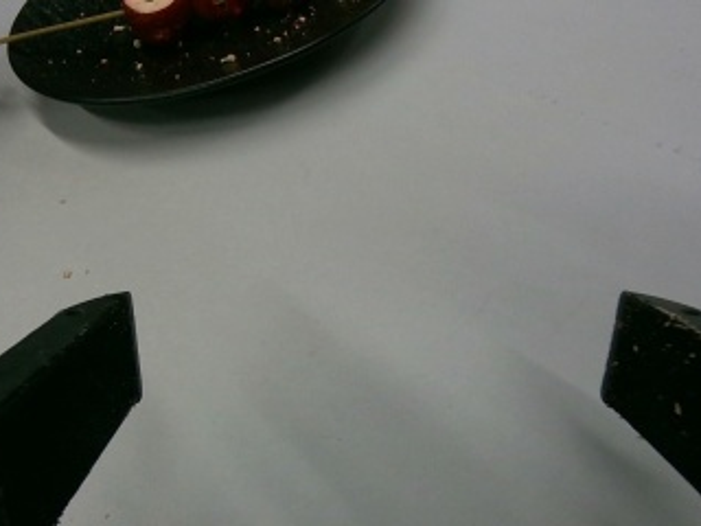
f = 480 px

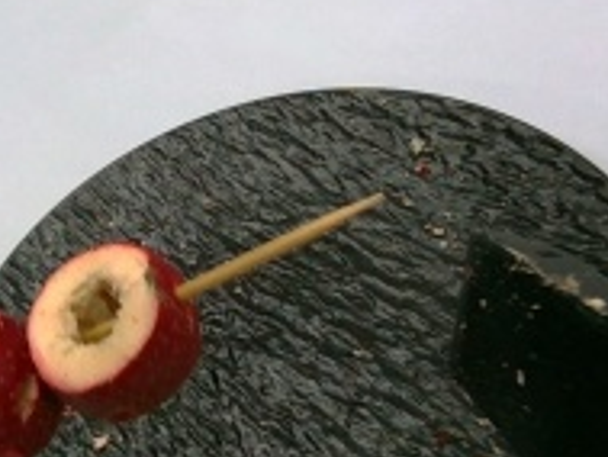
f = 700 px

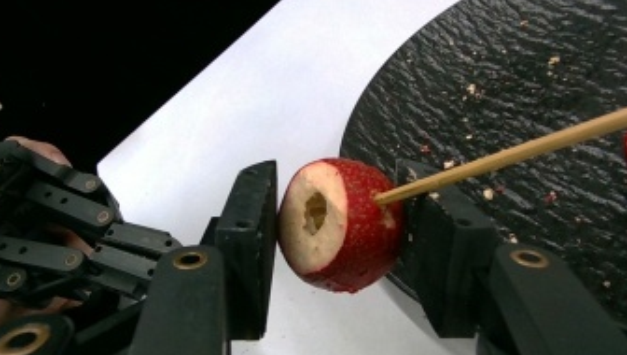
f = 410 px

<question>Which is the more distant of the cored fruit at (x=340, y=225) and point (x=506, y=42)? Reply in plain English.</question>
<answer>It's point (x=506, y=42).</answer>
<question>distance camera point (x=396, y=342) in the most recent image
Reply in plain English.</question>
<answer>Its depth is about 16.0 centimeters.</answer>
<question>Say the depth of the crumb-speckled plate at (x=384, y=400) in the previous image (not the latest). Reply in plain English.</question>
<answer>About 18.8 centimeters from the camera.</answer>
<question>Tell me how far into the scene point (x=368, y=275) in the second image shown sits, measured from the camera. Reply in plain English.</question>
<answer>I'd say 21.6 centimeters.</answer>
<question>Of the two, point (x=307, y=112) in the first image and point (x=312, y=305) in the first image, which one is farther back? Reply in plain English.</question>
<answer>Looks like point (x=307, y=112) in the first image.</answer>
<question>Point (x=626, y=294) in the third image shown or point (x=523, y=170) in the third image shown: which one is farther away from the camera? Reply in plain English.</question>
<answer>Probably point (x=523, y=170) in the third image shown.</answer>
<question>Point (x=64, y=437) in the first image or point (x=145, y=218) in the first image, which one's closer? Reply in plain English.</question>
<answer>It's point (x=64, y=437) in the first image.</answer>
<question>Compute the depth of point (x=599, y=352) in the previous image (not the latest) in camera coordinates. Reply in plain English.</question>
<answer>It's 8.2 centimeters away.</answer>
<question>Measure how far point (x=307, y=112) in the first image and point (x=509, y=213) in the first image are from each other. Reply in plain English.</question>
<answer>Roughly 9.0 centimeters.</answer>
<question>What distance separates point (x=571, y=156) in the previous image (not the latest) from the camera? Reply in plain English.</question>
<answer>Around 21.2 centimeters.</answer>
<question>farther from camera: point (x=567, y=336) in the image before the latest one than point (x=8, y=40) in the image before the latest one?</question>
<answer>no</answer>
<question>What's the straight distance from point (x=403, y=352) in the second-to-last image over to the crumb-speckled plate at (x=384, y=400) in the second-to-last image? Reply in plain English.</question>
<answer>I get 1.5 centimeters.</answer>
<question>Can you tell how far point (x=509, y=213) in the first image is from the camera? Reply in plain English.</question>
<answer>Close to 14.6 centimeters.</answer>
